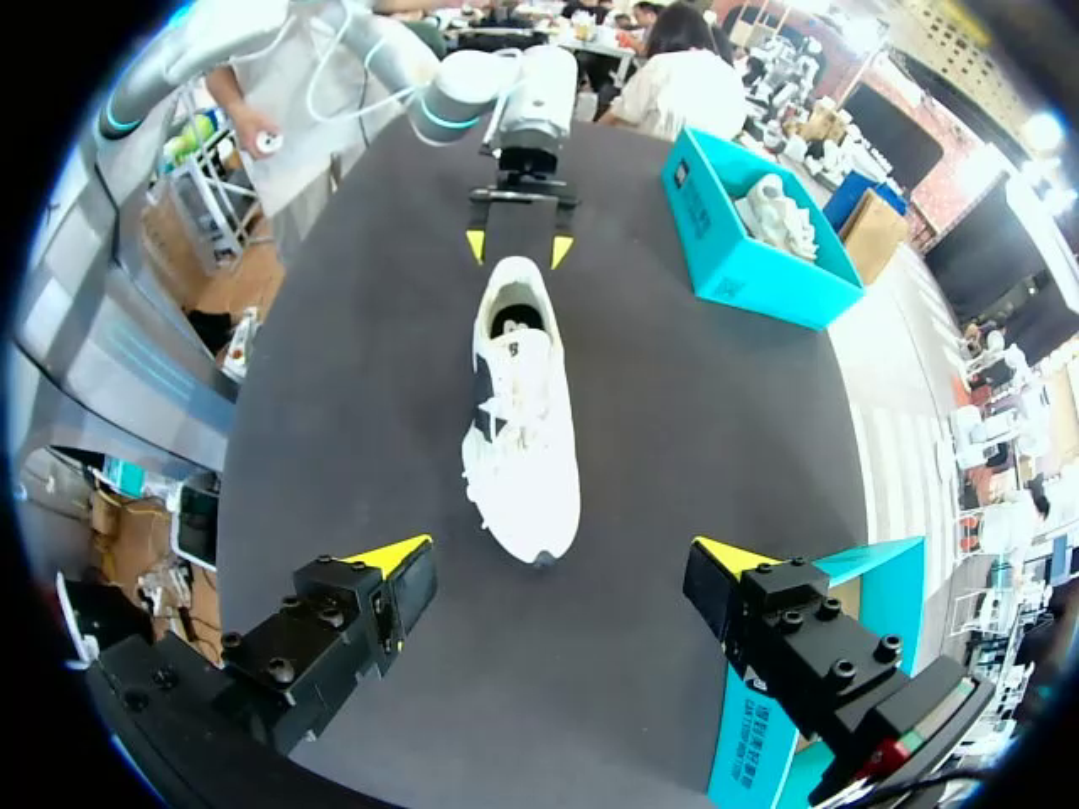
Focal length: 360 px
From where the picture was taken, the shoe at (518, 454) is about 29.6 cm away.
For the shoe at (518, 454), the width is 8.8 cm.
